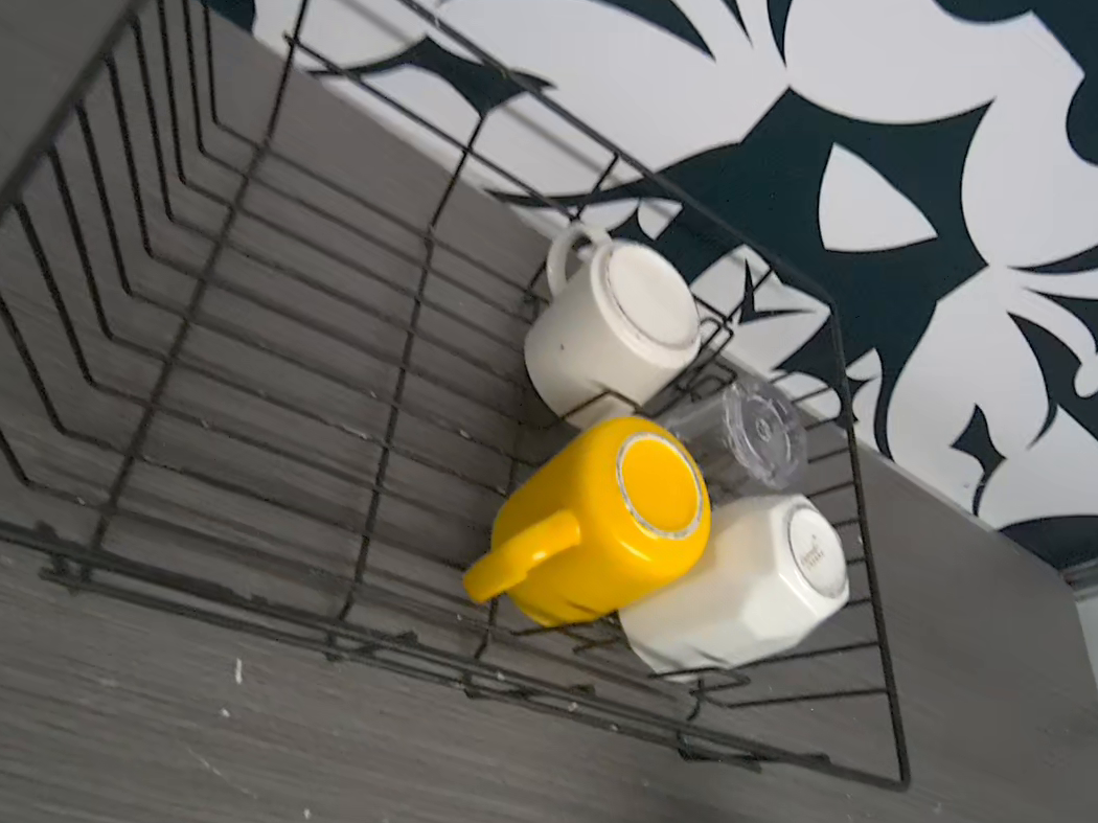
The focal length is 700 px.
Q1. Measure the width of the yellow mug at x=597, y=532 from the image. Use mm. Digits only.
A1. 75

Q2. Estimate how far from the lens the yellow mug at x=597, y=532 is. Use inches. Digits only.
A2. 12.0

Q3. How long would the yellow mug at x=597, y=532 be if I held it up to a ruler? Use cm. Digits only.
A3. 11.1

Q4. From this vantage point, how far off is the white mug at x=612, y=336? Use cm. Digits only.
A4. 38.8

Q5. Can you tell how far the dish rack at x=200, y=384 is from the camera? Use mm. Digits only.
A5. 353

